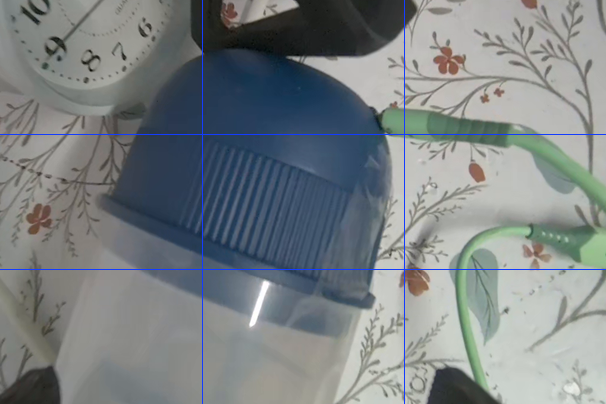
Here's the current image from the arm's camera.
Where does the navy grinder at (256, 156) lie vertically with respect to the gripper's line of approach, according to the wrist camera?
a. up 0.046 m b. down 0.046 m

a.

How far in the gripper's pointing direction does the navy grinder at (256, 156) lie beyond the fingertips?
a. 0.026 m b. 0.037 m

a.

